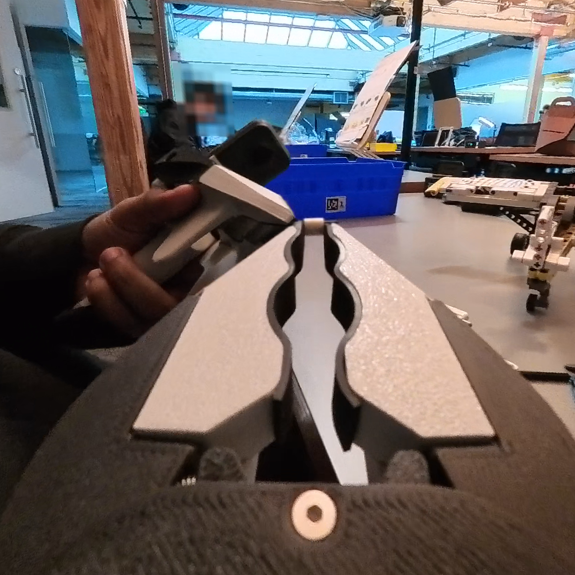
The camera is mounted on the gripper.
farthest of the spot at <456, 141> and the spot at <298, 444> = spot at <456, 141>
greater camera distance (the spot at <486, 395>, the spot at <516, 283>) = spot at <516, 283>
the spot at <165, 288> z-depth (m) = 0.229
shallower of the spot at <564, 430> and the spot at <556, 229> = spot at <564, 430>
